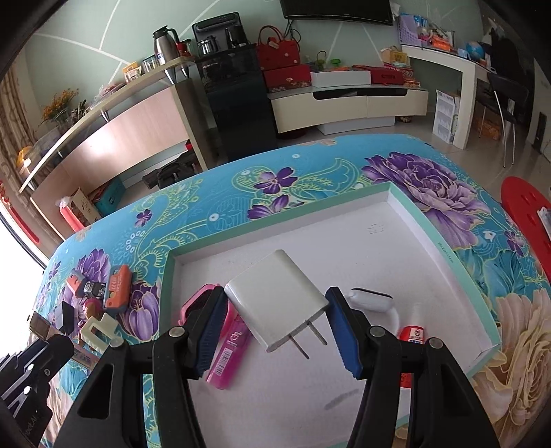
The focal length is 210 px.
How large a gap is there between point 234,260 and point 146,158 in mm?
1409

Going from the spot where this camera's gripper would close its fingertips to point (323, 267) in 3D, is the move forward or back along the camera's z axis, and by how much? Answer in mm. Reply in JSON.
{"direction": "forward", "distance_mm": 80}

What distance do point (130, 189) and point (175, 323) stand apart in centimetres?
171.3

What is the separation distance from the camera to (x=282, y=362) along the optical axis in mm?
157

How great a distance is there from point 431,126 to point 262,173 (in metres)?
1.87

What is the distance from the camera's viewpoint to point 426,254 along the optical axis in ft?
0.61

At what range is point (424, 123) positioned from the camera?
1308mm

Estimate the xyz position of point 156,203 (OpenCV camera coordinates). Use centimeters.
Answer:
(-22.0, -6.3, 34.9)

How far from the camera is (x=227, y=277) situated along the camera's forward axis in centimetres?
22.5

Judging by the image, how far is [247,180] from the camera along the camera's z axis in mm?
331

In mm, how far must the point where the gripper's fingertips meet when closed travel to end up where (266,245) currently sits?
117

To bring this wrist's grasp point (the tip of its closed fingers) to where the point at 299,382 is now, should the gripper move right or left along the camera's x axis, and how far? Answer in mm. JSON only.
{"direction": "right", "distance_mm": 19}

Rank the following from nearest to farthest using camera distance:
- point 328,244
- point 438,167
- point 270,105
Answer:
point 328,244, point 438,167, point 270,105

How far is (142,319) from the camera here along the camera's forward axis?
21.2cm

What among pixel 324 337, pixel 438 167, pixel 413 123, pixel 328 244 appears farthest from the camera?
pixel 413 123

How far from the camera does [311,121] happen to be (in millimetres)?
1159

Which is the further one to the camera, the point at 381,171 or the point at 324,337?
the point at 381,171

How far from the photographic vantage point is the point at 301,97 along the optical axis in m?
1.03

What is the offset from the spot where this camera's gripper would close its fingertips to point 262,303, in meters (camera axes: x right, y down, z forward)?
(-0.007, -0.004, -0.029)

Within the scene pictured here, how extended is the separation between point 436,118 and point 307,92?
1053 millimetres

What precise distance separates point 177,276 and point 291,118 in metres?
1.20

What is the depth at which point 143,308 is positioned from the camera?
22.2cm

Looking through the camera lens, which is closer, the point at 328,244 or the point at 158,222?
the point at 328,244

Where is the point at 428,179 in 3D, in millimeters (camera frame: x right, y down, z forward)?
(240, -90, 256)

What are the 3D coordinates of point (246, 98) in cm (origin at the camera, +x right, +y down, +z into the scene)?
(-15.5, -75.8, 96.5)

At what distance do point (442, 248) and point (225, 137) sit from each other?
121.0cm

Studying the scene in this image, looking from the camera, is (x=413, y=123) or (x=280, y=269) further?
(x=413, y=123)
